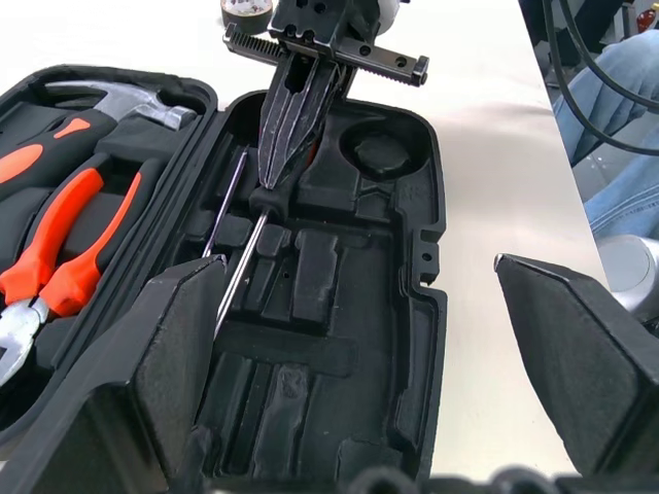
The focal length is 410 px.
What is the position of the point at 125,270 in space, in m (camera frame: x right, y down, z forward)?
(-0.096, 0.010, 0.192)

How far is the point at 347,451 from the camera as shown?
6.48 inches

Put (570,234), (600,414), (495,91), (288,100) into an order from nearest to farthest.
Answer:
(600,414)
(288,100)
(570,234)
(495,91)

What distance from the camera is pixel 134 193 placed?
0.220 metres

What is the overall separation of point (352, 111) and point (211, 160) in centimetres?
10.2

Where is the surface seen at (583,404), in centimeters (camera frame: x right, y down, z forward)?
(4.5, 2.7, 7.0)

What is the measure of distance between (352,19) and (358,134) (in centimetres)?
8.2

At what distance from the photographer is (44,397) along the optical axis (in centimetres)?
15.9

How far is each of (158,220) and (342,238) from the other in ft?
0.328

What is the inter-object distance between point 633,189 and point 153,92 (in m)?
0.913

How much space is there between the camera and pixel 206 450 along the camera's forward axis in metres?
0.152

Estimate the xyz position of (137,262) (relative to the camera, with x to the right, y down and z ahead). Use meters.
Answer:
(-0.092, 0.007, 0.195)

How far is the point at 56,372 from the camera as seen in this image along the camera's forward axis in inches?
6.47

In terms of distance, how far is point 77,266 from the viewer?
0.192 meters

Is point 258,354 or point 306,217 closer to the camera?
point 258,354

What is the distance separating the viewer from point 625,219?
2.678 feet

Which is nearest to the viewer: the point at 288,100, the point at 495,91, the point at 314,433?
the point at 314,433

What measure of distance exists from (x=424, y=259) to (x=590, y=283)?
0.411ft

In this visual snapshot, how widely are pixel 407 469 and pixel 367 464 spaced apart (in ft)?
0.054

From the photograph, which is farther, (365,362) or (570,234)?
(570,234)

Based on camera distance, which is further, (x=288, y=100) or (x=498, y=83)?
(x=498, y=83)

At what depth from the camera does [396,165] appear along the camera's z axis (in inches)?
10.19

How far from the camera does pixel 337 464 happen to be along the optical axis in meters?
0.164
